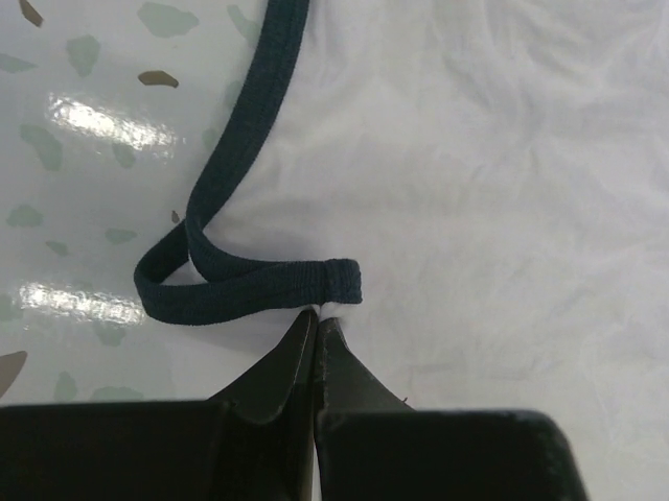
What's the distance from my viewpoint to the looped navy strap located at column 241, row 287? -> 6.4 inches
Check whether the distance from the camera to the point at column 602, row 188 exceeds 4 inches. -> yep
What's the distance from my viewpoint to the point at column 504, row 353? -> 8.9 inches
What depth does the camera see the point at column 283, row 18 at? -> 6.3 inches
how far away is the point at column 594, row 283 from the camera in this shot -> 9.1 inches
